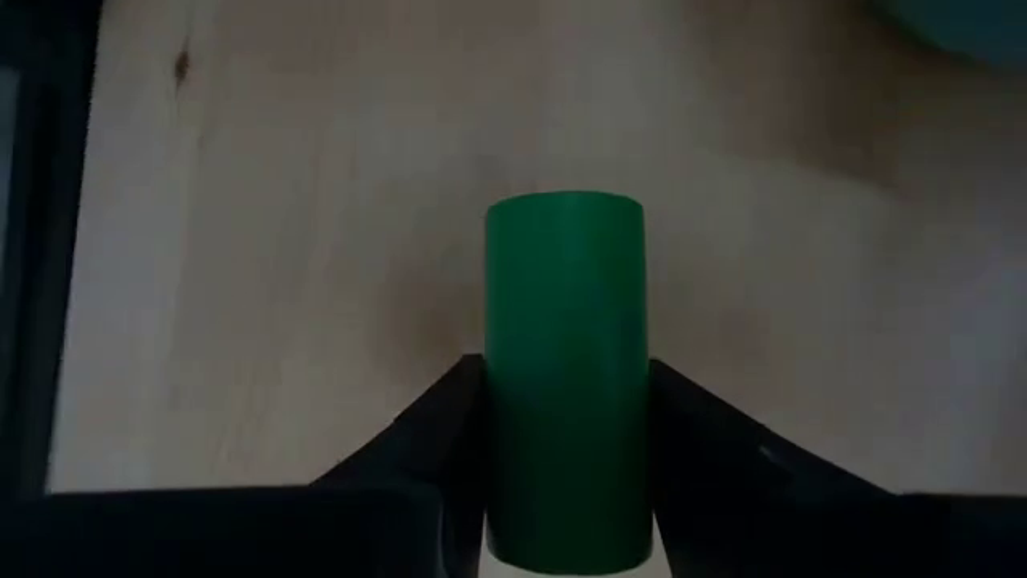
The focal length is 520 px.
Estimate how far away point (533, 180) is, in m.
0.134
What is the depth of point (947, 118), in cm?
12.4
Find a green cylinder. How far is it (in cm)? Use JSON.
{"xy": [565, 238], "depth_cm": 8.8}
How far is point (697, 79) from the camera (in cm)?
12.8
